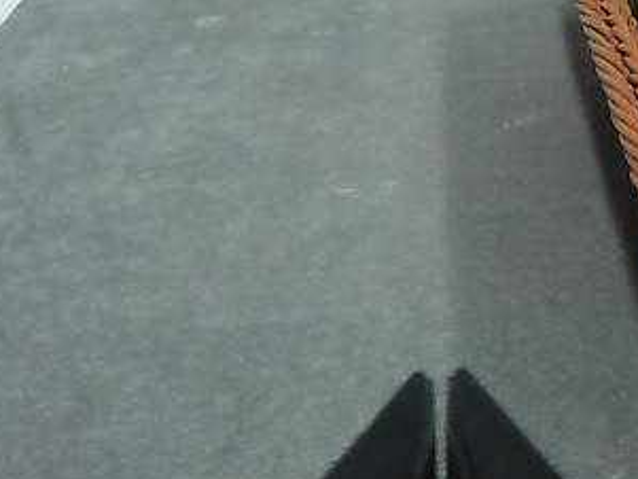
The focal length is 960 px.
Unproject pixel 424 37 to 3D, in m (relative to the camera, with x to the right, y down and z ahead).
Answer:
(0.053, -0.102, 0.478)

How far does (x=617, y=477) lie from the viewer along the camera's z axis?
247mm

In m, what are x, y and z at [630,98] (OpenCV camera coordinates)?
(0.093, -0.042, 0.277)

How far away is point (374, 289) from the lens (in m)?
0.33

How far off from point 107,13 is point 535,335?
0.38m

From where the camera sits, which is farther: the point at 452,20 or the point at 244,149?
the point at 452,20

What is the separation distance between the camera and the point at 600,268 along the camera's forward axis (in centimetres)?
31.2

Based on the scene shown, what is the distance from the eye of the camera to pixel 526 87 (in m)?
0.42

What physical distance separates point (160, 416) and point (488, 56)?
9.44 inches

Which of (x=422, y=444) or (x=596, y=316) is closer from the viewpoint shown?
(x=422, y=444)

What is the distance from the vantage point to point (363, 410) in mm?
285

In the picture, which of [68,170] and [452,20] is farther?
[452,20]

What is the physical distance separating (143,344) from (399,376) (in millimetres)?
89

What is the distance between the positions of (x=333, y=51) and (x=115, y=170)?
127 millimetres

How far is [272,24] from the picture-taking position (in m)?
0.52

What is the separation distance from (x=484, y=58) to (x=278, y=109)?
100 mm

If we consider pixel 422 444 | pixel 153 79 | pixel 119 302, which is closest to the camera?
pixel 422 444

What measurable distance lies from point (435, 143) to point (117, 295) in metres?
0.14

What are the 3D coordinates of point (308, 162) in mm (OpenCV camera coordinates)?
(-4, -32, 401)

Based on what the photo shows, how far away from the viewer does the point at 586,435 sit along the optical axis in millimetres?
260

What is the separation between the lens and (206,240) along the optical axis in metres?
0.37

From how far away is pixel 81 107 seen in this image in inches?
18.90

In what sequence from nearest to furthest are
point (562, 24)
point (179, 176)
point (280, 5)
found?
point (179, 176)
point (562, 24)
point (280, 5)
